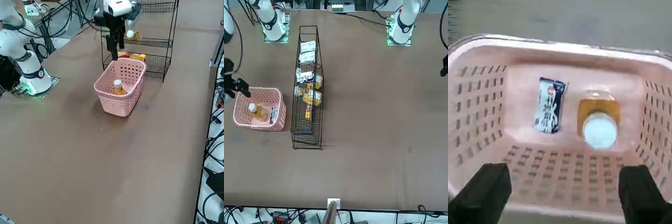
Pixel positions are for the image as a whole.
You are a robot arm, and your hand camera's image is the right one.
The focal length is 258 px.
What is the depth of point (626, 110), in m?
0.444
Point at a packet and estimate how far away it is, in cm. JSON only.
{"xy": [548, 106], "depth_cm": 42.5}
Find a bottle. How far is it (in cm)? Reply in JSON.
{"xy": [600, 120], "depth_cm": 28.6}
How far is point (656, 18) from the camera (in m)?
0.427
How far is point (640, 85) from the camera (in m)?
0.436
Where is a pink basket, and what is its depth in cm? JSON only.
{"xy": [568, 51], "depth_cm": 27.5}
